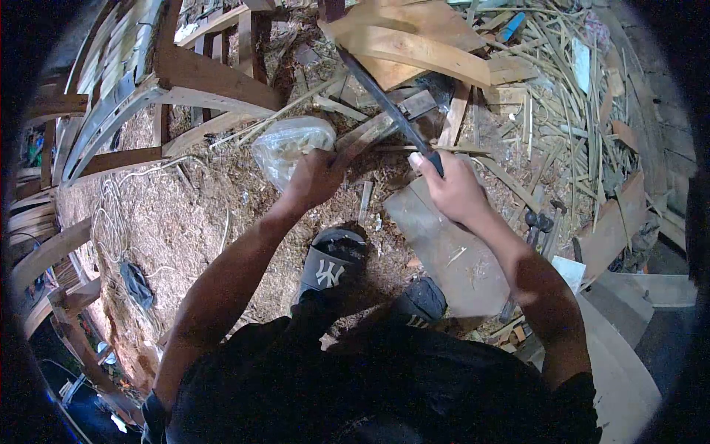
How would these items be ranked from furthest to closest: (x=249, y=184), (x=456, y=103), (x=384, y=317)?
(x=384, y=317), (x=249, y=184), (x=456, y=103)

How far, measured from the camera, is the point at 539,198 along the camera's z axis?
414 mm

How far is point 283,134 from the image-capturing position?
350 millimetres

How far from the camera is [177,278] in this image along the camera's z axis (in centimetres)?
54.6

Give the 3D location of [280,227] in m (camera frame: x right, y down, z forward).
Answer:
(-0.106, -0.002, 0.296)

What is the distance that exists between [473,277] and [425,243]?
0.142 meters

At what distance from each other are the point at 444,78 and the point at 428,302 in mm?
476

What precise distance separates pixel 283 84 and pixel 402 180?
0.321 meters

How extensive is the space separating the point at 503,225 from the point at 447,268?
0.206 metres

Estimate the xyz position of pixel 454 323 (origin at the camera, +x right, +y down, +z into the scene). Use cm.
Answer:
(24.9, 24.4, 51.3)

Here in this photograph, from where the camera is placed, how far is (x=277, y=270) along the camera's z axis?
0.522 meters

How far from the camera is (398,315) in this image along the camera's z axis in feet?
1.678

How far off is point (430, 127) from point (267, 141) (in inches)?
12.38

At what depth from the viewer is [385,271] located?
49.3 cm

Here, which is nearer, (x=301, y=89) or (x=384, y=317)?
(x=301, y=89)

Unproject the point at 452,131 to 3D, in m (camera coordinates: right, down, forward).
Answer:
(0.183, -0.190, 0.384)

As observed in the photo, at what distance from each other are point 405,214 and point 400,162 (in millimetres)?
100

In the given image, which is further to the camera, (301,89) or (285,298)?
(285,298)

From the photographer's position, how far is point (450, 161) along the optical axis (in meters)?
0.285

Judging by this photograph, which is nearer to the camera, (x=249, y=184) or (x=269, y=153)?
(x=269, y=153)

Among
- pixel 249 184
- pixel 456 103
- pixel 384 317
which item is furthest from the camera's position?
pixel 384 317

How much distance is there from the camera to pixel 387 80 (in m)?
0.301

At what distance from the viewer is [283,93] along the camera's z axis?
0.390m
